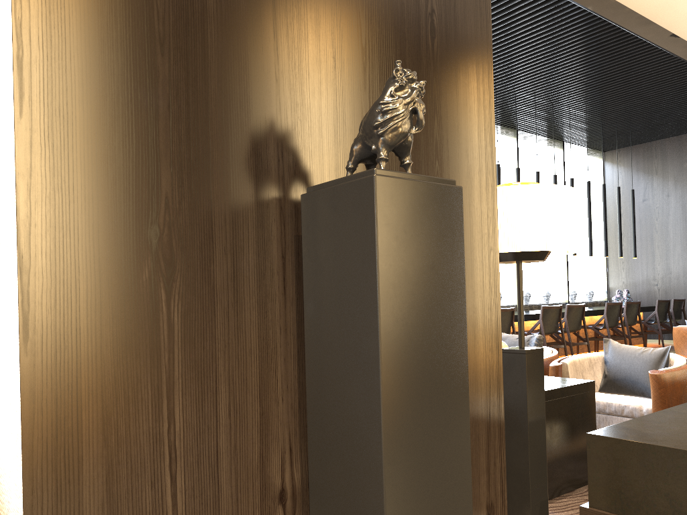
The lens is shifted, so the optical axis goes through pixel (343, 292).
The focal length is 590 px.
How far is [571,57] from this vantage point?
7.51m

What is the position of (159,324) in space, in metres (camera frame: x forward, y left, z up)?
(1.11, 0.34, -0.06)

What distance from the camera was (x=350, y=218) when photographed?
3.69 ft

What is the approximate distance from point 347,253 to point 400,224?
12 cm

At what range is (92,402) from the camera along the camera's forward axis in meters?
1.04

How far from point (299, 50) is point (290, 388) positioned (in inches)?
29.5

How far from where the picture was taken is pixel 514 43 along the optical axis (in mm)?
7081

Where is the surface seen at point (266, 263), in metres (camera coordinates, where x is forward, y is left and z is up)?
(1.26, 0.16, 0.06)

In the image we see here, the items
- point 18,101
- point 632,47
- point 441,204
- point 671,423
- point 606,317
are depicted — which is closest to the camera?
point 18,101

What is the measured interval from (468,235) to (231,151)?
75cm

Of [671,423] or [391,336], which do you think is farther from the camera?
[671,423]

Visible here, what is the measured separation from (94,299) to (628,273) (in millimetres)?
12801

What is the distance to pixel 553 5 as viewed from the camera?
20.0 feet

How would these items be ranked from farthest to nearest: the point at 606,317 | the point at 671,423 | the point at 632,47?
the point at 606,317
the point at 632,47
the point at 671,423

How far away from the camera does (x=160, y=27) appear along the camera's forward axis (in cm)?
113

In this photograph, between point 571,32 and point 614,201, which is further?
point 614,201

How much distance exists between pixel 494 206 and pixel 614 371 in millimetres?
2395

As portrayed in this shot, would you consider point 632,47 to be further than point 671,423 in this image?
Yes

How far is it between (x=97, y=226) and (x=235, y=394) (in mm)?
418

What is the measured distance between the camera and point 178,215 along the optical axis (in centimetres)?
114

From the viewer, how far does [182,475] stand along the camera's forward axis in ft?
3.72

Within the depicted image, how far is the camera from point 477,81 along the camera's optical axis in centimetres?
171

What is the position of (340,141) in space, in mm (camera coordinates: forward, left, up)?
(1392, 7, 355)
